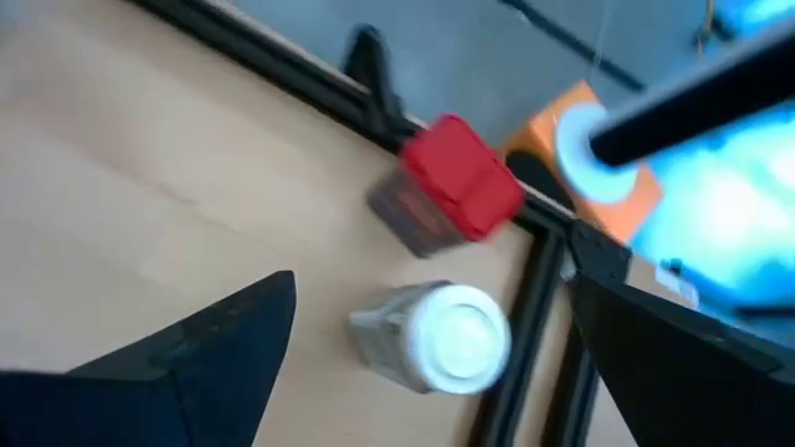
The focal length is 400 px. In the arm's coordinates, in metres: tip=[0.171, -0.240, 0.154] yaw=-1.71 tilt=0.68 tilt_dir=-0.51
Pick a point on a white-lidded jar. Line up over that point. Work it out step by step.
White-lidded jar: pixel (444, 335)
Going straight down, the gripper lands at: (339, 316)
Error right in the picture: about 0.028 m
Error up in the picture: about -0.012 m
Picture right, in the arm's axes = (cos(yaw), sin(yaw)) = (cos(-1.71), sin(-1.71)) = (-0.139, -0.990)
Picture up, in the arm's axes = (-sin(yaw), cos(yaw)) = (0.990, -0.139)
Move = error right * picture right + error up * picture up = 0.028 * (-0.139, -0.990) + (-0.012) * (0.990, -0.139) = (-0.016, -0.026) m
New position = tip + move = (0.171, -0.240) + (-0.016, -0.026) = (0.155, -0.266) m
Length of the move = sqrt((-0.016)^2 + (-0.026)^2) = 0.031 m
Lined up before the move (within 0.02 m)? 0.031 >= 0.02, so no
